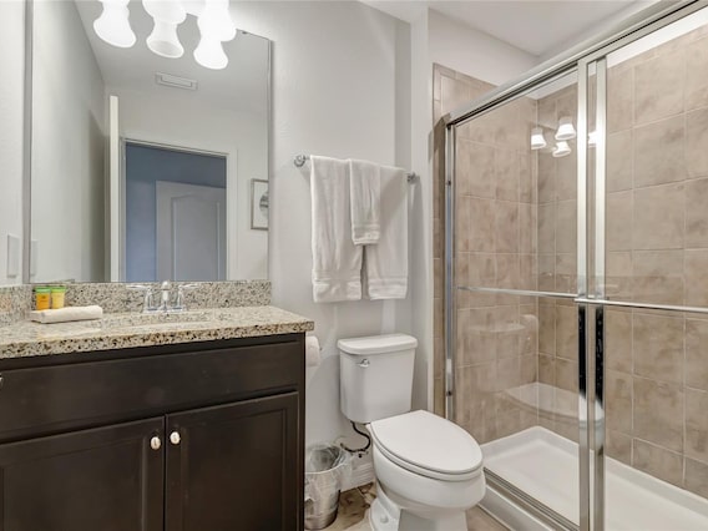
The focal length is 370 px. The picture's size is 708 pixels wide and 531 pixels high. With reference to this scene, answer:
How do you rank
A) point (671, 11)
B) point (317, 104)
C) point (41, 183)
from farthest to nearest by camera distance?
point (317, 104)
point (41, 183)
point (671, 11)

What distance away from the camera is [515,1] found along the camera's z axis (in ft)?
6.10

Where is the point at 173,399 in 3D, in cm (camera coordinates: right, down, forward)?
(-50, 37, 104)

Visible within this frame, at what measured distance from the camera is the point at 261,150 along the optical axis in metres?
1.69

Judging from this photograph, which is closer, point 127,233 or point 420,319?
point 127,233

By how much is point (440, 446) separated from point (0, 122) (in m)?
1.76

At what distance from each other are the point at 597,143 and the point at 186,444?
1.76m

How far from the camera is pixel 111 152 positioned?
1460 mm

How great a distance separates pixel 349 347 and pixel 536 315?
984mm

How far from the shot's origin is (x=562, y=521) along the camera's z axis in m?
1.43

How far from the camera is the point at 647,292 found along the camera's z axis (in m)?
1.39

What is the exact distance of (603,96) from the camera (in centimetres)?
137

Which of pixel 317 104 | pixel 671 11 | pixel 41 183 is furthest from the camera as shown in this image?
pixel 317 104

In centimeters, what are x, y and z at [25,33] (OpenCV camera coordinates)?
(-110, -78, 128)

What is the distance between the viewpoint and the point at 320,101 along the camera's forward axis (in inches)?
71.8

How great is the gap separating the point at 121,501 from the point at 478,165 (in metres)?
1.95

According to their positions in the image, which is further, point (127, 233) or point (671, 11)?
point (127, 233)

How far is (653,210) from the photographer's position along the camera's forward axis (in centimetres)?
143

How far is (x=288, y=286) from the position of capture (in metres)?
1.75

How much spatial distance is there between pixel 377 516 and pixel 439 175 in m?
1.66

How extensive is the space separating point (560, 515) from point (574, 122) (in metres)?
1.62

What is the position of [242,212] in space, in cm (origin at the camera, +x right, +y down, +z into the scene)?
(-50, -24, 166)

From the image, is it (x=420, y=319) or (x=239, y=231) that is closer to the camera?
(x=239, y=231)
